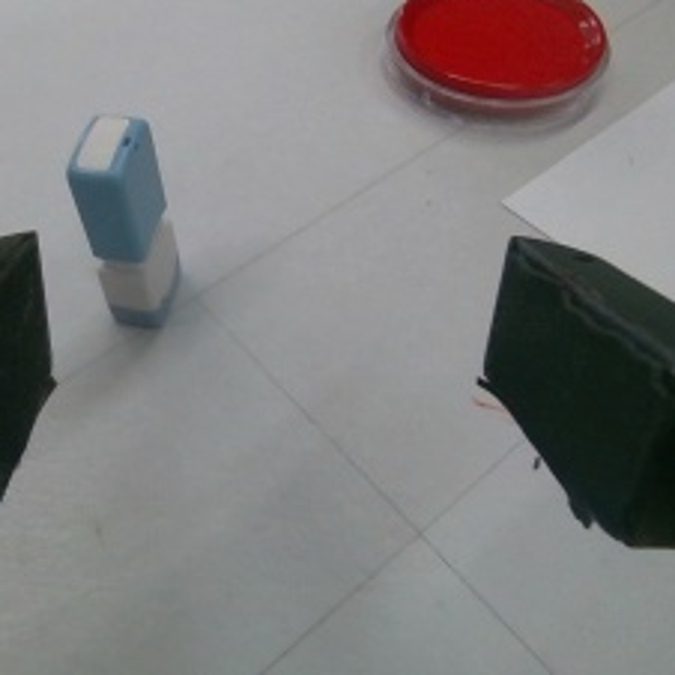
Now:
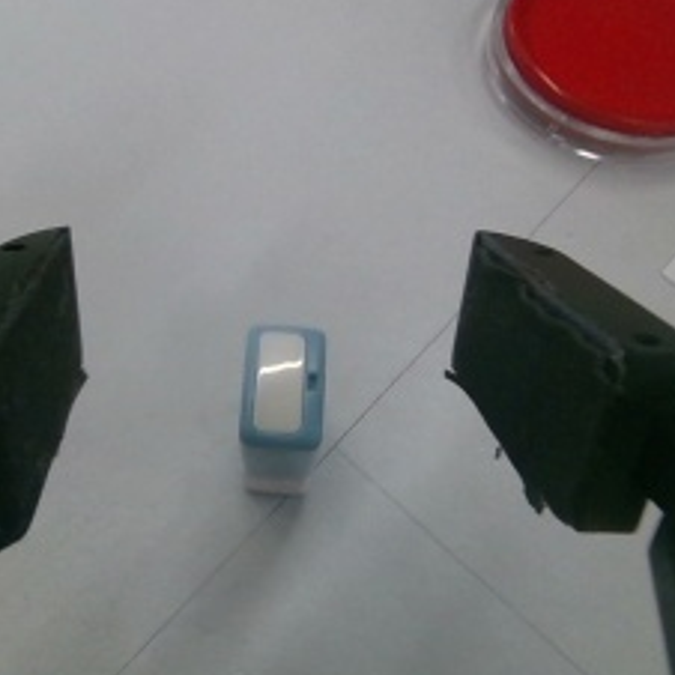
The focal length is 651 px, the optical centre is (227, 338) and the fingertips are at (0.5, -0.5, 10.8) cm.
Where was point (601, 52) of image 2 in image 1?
[472, 44]
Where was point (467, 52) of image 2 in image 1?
[369, 52]
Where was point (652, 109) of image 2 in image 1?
[511, 79]
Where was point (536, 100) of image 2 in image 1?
[413, 74]
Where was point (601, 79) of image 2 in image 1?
[469, 59]
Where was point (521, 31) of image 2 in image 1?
[407, 31]
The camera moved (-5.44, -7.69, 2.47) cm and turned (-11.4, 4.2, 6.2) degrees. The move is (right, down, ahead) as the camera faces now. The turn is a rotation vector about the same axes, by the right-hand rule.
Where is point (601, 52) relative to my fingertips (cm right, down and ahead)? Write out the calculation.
In image 1: (472, 44)
Lens distortion: small
Corrected for the turn = (472, 44) rotated by (11.4, -4.2, -6.2) degrees = (402, -146)
Shift in x = 402 - 601 = -199 px
Pixels from centre = 402 - 227 = 175 px
Depth = (focal length * move right - pixels from centre * move ahead) / shift = (651 * (-5.44) - 175 * 2.47) / (-199) = (-3541.44 - 432.25) / (-199) = -3973.69 / (-199) = 20.0 cm
Right of the camera: about 11.7 cm
Down from the camera: about -8.8 cm
From the fingertips = (right, down, depth) - fingertips = (11.7, -8.8, 20.0) - (0.5, -0.5, 10.8) = (11.2, -8.3, 9.2) cm
Would closing now pinch that exact spot? no
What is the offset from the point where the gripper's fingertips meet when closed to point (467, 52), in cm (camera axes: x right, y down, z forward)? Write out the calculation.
In image 1: (369, 52)
Lens distortion: small
Corrected for the turn = (369, 52) rotated by (11.4, -4.2, -6.2) degrees = (291, -128)
Shift in y = -128 - 52 = -180 px
Pixels from centre = -128 - 338 = -466 px
Depth = (focal length * move down - pixels from centre * move ahead) / shift = (651 * (-7.69) - (-466) * 2.47) / (-180) = (-5006.19 - (-1151.02)) / (-180) = -3855.17 / (-180) = 21.4 cm
Right of the camera = (x - centre x) * depth / focal length = (467 - 227) * 21.4 / 651 = 7.9 cm
Down from the camera = (y - centre y) * depth / focal length = (52 - 338) * 21.4 / 651 = -9.4 cm
From the fingertips = (right, down, depth) - fingertips = (7.9, -9.4, 21.4) - (0.5, -0.5, 10.8) = (7.4, -8.9, 10.6) cm
Would closing now pinch that exact spot? no
